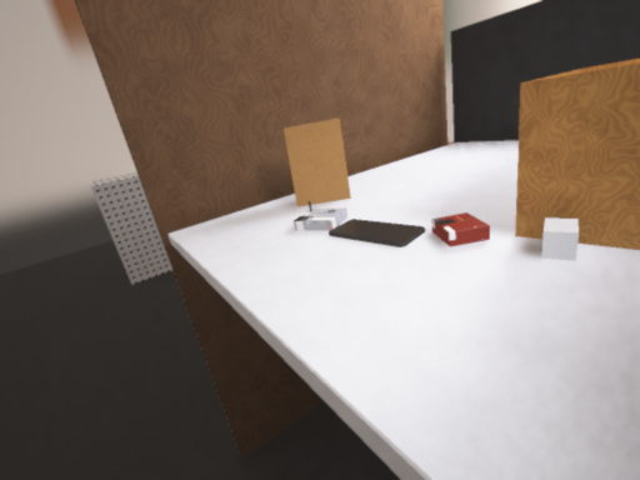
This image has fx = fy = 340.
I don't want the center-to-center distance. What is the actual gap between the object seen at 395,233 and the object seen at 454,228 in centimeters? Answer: 1.0
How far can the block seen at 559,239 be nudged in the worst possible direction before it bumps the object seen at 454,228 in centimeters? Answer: 6.5
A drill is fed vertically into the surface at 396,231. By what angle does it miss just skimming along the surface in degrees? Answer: 90
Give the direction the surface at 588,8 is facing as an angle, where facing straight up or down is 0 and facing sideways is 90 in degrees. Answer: 90
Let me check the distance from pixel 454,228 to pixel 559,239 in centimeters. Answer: 12.8
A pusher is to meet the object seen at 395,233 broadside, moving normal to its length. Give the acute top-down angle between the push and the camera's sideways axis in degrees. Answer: 43
